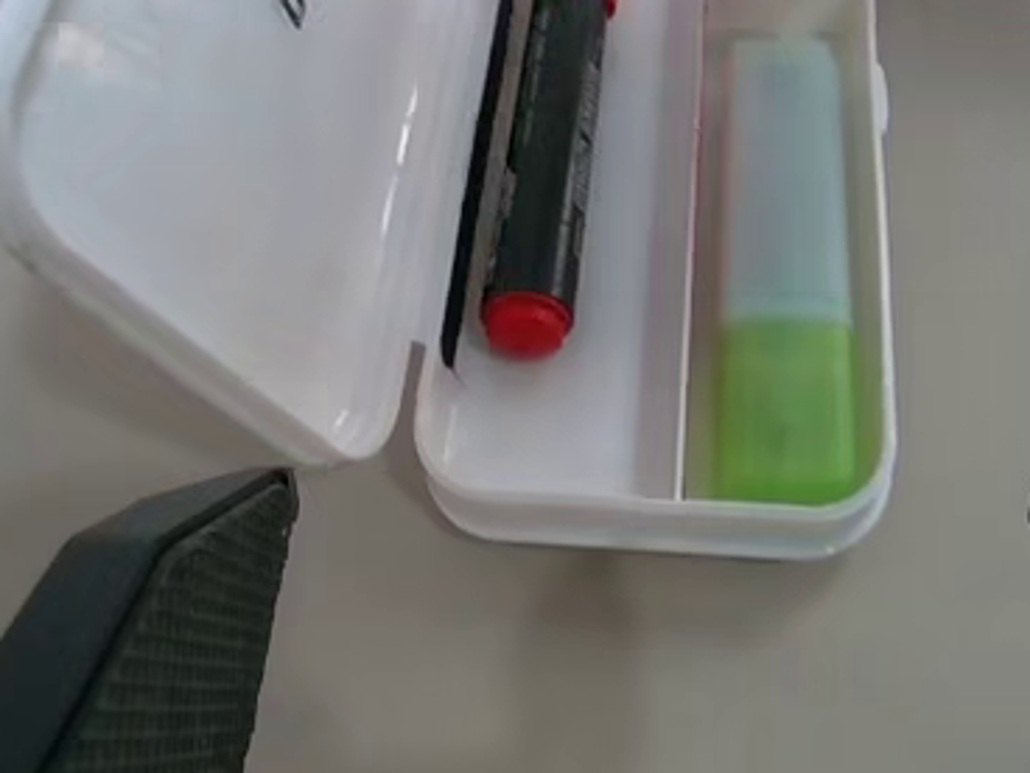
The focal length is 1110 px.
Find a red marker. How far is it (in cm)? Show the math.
Pixel: (547, 121)
Edges: (513, 125), (593, 137)
Span in pixels = sqrt((593 - 513)**2 + (137 - 125)**2) = 81 px
Real span ~ 1.7 cm
Distance = focal length * real span / span in pixels = 1110 * 1.7 / 81 = 23.3 cm
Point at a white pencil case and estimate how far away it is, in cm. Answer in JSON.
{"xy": [650, 505], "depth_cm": 20.0}
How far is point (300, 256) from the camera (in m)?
0.186
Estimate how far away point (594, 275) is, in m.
0.239
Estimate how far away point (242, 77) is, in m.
0.177
